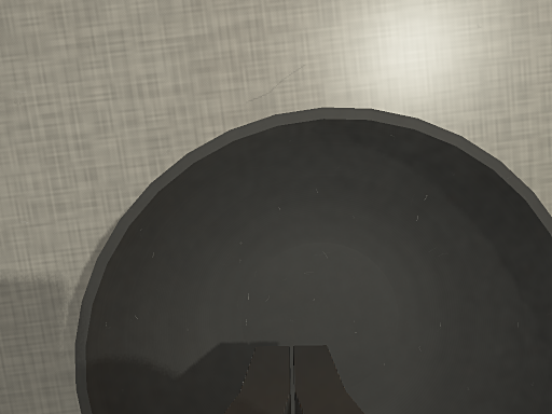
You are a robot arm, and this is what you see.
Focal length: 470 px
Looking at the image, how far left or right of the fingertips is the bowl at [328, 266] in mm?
13 mm to the right
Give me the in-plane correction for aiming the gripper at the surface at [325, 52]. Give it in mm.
12 mm to the right, then 97 mm up
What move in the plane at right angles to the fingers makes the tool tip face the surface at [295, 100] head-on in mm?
2 mm to the right, then 80 mm up
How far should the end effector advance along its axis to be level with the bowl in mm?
35 mm
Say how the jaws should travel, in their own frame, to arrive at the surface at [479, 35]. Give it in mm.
66 mm to the right, then 103 mm up, then 39 mm forward
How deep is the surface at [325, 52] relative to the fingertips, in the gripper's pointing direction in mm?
37 mm
